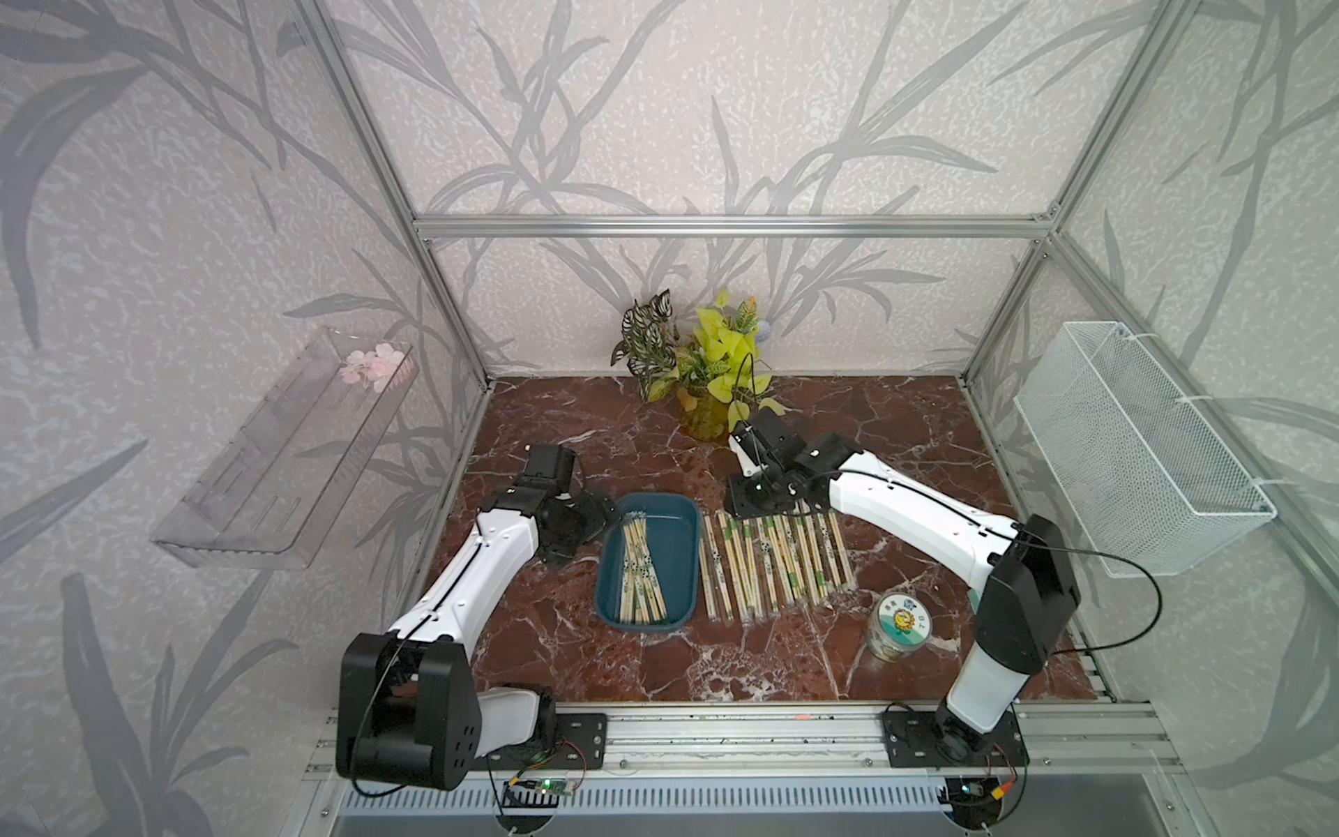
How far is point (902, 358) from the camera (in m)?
1.245
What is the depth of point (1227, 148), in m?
0.667
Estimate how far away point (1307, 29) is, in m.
0.582
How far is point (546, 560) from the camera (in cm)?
79.0
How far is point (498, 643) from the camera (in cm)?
84.4
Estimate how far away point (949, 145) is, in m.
0.874
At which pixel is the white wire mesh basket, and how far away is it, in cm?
(1154, 500), 62.6 cm
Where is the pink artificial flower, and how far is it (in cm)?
(383, 367), 77.3 cm
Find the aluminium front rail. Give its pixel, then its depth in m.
(1065, 741), 0.764 m
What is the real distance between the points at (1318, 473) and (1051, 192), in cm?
59.3
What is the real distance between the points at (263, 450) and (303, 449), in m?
0.075
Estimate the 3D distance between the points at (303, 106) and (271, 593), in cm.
67.5
